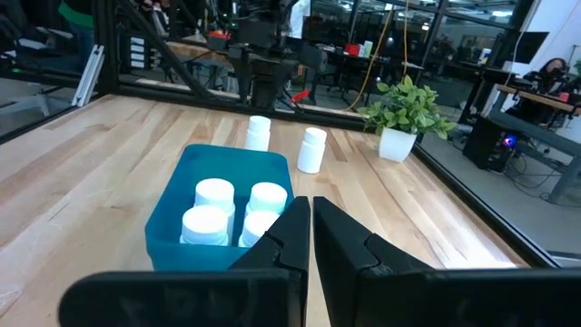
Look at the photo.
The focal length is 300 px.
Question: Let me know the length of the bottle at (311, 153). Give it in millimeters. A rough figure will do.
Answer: 76 mm

